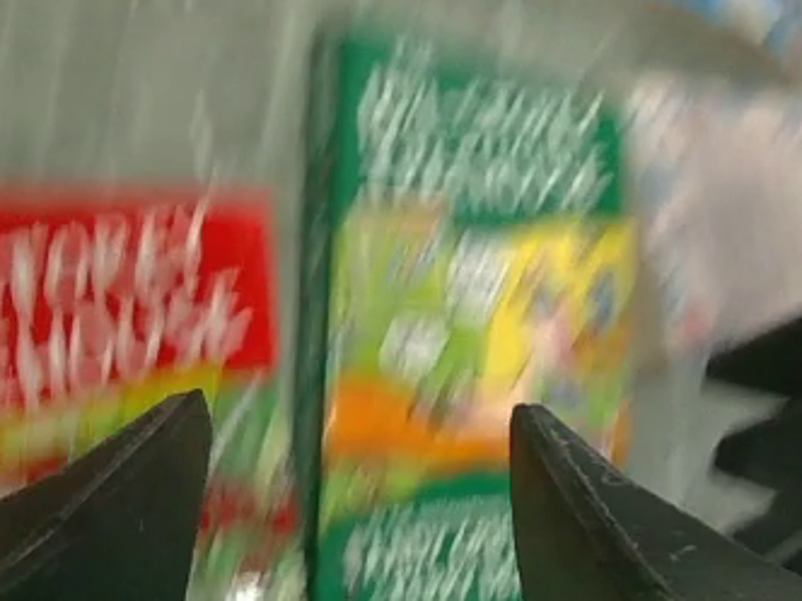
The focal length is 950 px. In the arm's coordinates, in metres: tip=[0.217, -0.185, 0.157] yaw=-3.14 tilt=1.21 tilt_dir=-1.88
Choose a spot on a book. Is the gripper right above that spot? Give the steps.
Book: pixel (469, 247)
Spot straight below the gripper: (31, 456)
Error right in the picture ≈ 0.137 m
Error up in the picture ≈ 0.079 m
Picture right, in the arm's axes = (cos(yaw), sin(yaw)) = (cos(-3.14), sin(-3.14)) = (-1.000, -0.002)
Picture up, in the arm's axes = (-sin(yaw), cos(yaw)) = (0.002, -1.000)
Move = error right × picture right + error up × picture up = 0.137 × (-1.000, -0.002) + 0.079 × (0.002, -1.000) = (-0.137, -0.079) m
Target = tip + move = (0.217, -0.185) + (-0.137, -0.079) = (0.080, -0.264) m
Distance to move = √((-0.137)² + (-0.079)²) = 0.158 m
Lined up (within 0.02 m)? 0.158 ≥ 0.02, so no
